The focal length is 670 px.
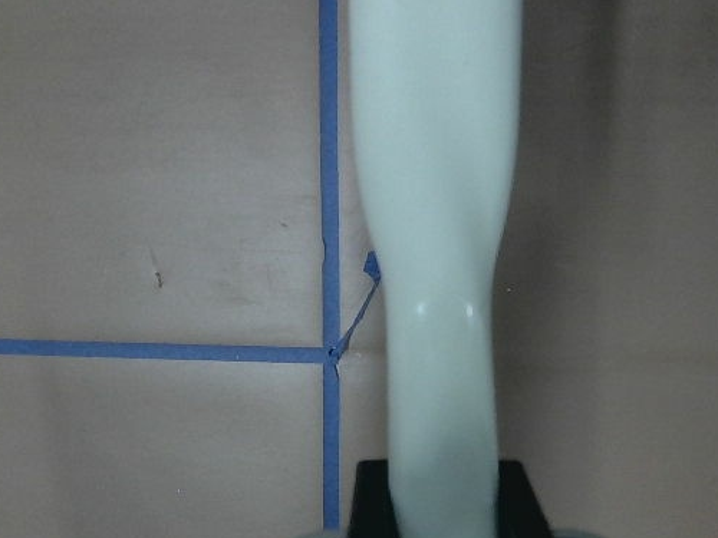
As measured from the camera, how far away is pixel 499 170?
153 millimetres

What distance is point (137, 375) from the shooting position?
41.5 centimetres

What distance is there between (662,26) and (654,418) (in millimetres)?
220

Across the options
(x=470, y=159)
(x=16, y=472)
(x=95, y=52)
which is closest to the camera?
(x=470, y=159)

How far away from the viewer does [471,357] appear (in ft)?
0.48

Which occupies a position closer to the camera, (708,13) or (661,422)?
(708,13)

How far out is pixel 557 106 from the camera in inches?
13.84

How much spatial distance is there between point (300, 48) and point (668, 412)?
295 millimetres

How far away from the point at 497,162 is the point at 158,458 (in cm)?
34.7

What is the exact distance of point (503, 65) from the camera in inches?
5.91

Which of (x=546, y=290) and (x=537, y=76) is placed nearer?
(x=537, y=76)

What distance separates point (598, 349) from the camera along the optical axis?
37.8 cm

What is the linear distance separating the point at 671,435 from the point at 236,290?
0.27 metres

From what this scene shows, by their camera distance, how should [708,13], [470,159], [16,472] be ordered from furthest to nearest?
[16,472]
[708,13]
[470,159]

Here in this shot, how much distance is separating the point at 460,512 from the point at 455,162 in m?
0.08

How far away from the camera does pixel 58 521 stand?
445mm

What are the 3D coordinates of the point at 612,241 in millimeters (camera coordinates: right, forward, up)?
(141, 364, 15)

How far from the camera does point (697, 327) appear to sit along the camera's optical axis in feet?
1.21

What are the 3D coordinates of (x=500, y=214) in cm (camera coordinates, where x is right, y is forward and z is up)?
(3.3, 15.5, 1.3)

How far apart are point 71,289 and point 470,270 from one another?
0.32m

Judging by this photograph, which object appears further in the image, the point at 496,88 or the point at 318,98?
the point at 318,98

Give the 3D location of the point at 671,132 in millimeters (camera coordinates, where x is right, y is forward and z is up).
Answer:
(167, 347, 73)

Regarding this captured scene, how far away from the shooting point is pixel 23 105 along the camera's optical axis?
0.39 m
